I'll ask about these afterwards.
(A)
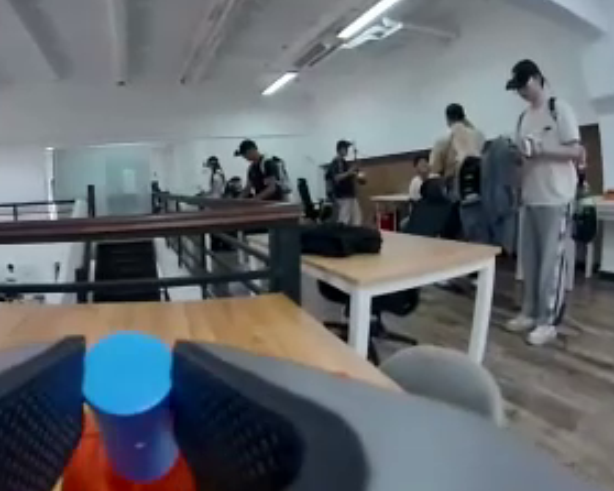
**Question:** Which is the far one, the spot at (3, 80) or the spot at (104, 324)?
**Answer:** The spot at (3, 80)

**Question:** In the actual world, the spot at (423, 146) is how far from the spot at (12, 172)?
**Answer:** About 6.74 metres

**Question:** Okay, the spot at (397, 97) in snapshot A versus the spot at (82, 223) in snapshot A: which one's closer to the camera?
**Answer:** The spot at (82, 223) in snapshot A

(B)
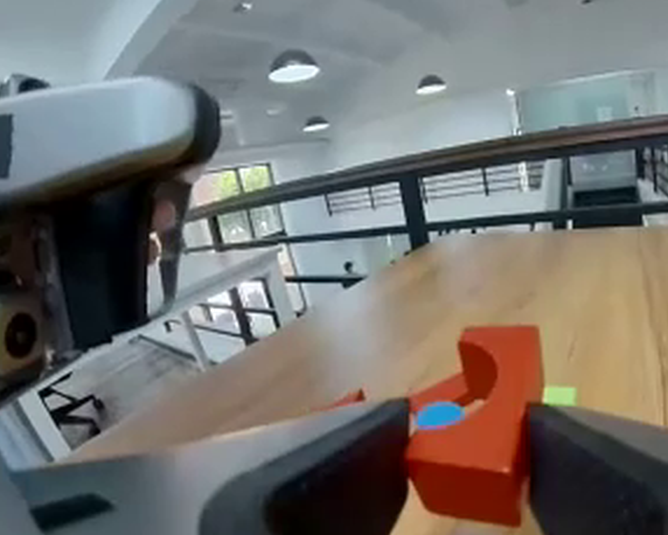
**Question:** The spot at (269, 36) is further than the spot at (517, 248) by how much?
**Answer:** About 3.96 metres

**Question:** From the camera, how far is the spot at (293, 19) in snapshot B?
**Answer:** About 4.50 metres

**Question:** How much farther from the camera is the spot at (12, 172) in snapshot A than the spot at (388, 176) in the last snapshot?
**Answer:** 3.07 metres

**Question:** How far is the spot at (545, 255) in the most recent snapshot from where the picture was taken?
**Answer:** About 0.57 metres

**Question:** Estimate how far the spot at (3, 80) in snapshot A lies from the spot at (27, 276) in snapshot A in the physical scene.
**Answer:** About 3.72 metres

